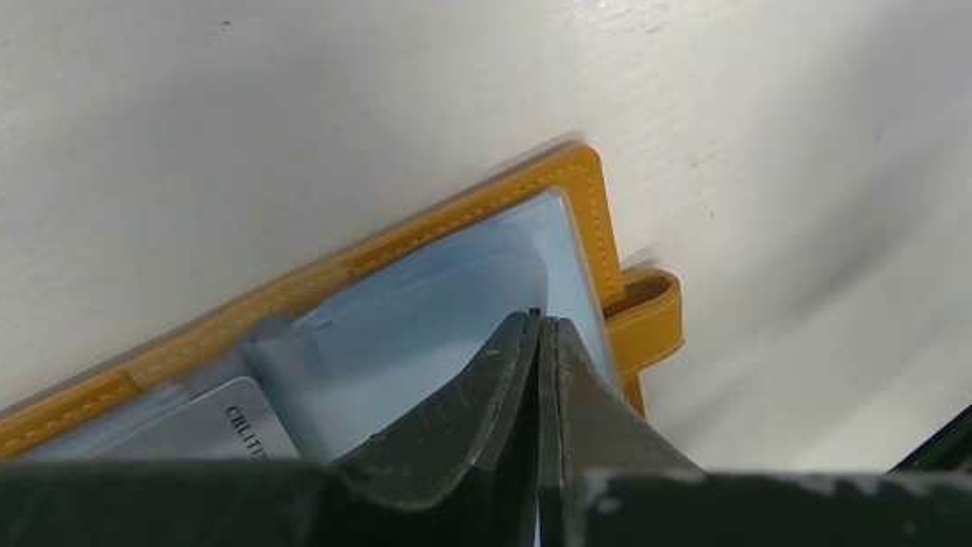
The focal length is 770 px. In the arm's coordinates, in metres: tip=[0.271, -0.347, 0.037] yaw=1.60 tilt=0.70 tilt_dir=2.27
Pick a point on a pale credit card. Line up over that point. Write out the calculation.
Pale credit card: pixel (223, 428)
Where the gripper would land: (495, 283)
Error right in the image ≈ -0.058 m
Error up in the image ≈ -0.012 m
Image right, in the arm's axes = (cos(yaw), sin(yaw)) = (cos(1.60), sin(1.60)) = (-0.029, 1.000)
Image up, in the arm's axes = (-sin(yaw), cos(yaw)) = (-1.000, -0.029)
Move = error right · image right + error up · image up = -0.058 · (-0.029, 1.000) + (-0.012) · (-1.000, -0.029) = (0.014, -0.058) m
Goal = tip + move = (0.271, -0.347) + (0.014, -0.058) = (0.285, -0.405) m
Length of the move = √(0.014² + (-0.058)²) = 0.060 m
Lined up before moving (within 0.02 m)? 0.060 ≥ 0.02, so no
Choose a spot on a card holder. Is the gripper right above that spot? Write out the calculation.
Card holder: pixel (640, 292)
Where the gripper would land: (495, 283)
Error right in the image ≈ 0.043 m
Error up in the image ≈ -0.019 m
Image right, in the arm's axes = (cos(yaw), sin(yaw)) = (cos(1.60), sin(1.60)) = (-0.029, 1.000)
Image up, in the arm's axes = (-sin(yaw), cos(yaw)) = (-1.000, -0.029)
Move = error right · image right + error up · image up = 0.043 · (-0.029, 1.000) + (-0.019) · (-1.000, -0.029) = (0.018, 0.044) m
Goal = tip + move = (0.271, -0.347) + (0.018, 0.044) = (0.289, -0.303) m
Length of the move = √(0.018² + 0.044²) = 0.048 m
Lined up (within 0.02 m)? 0.048 ≥ 0.02, so no
